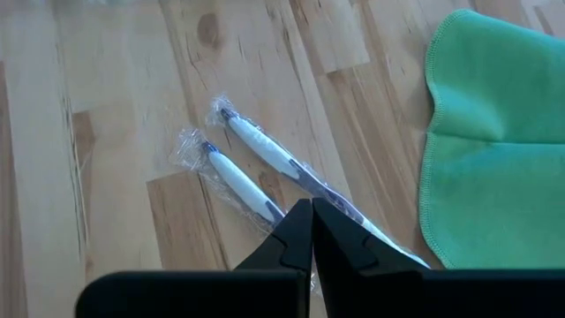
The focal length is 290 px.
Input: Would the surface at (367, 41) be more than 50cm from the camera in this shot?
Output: Nope
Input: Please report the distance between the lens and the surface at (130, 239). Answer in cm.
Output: ~17.8cm
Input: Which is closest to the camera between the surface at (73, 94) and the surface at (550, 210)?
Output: The surface at (550, 210)
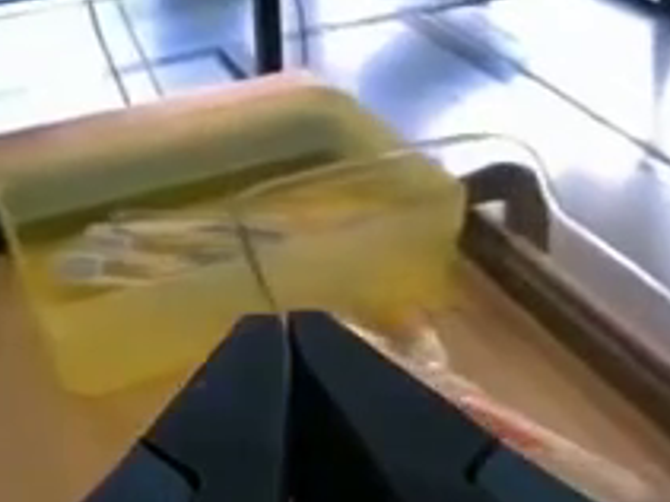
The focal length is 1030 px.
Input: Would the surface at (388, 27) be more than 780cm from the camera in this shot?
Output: Nope
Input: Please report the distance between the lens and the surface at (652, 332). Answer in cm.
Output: ~56.9cm
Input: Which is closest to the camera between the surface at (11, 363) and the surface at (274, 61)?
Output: The surface at (11, 363)
